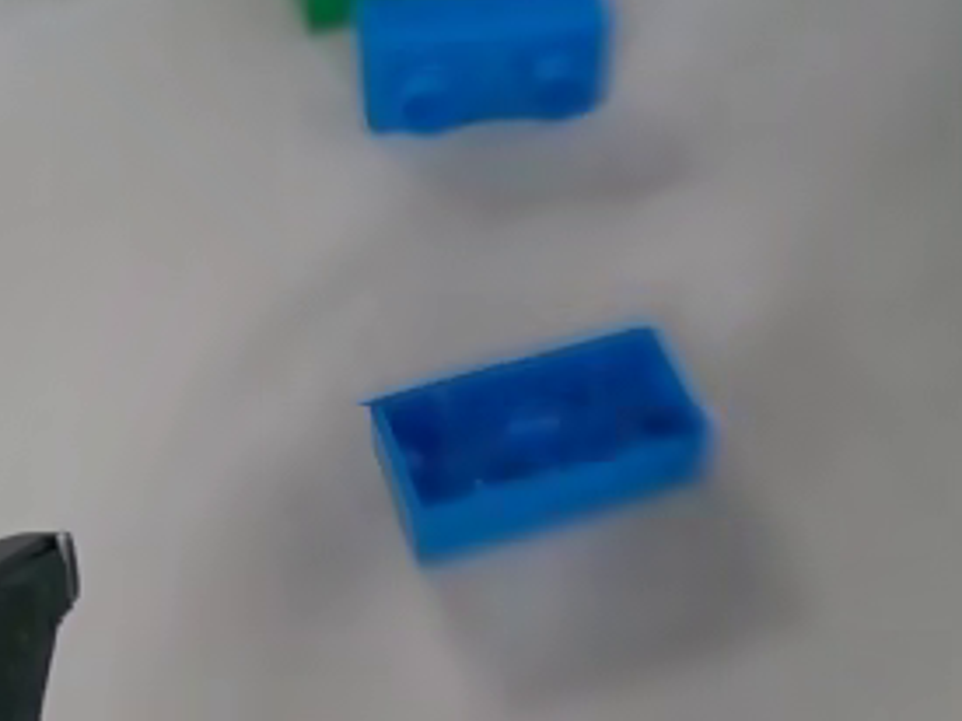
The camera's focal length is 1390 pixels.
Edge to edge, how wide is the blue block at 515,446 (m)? Maybe 0.019 m.
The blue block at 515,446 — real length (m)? It's 0.035 m long.
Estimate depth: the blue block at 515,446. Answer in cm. Close to 15.2 cm.
